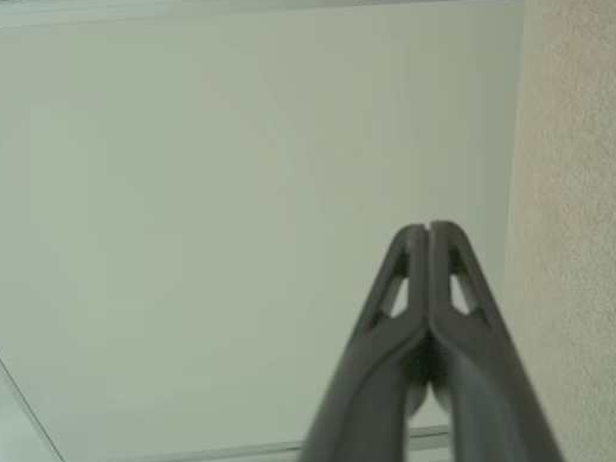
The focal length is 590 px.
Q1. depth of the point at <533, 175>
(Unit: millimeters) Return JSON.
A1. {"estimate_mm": 427}

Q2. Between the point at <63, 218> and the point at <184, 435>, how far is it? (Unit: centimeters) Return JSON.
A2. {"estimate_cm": 49.2}

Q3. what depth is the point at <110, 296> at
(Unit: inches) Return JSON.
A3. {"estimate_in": 38.4}

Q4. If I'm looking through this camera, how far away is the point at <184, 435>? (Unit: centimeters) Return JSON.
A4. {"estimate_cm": 116.2}

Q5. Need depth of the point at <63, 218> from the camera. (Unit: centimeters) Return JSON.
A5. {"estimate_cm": 89.6}

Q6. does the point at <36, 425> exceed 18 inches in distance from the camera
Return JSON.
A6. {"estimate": true}

